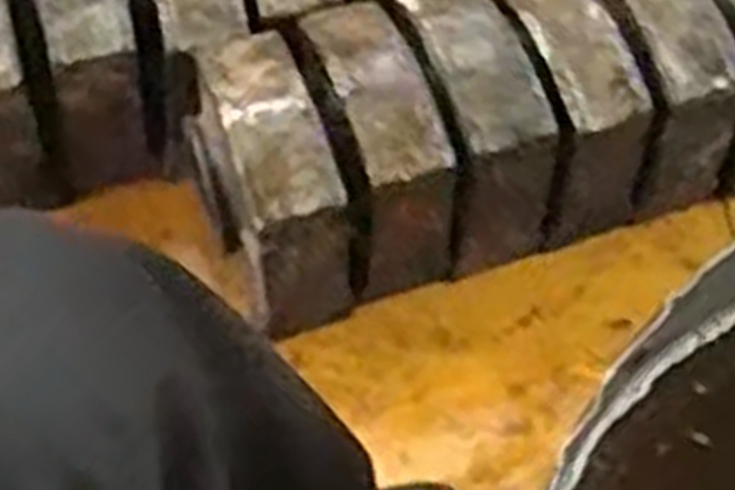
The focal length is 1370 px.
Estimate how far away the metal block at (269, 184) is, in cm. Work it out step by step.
Edges: (223, 41), (322, 324)
True size ≈ 21.6 cm
Size in the image = √((322 - 223)² + (324 - 41)²) = 300 px
Distance = focal length × true size / size in the image = 1370 × 21.6 / 300 = 98.6 cm
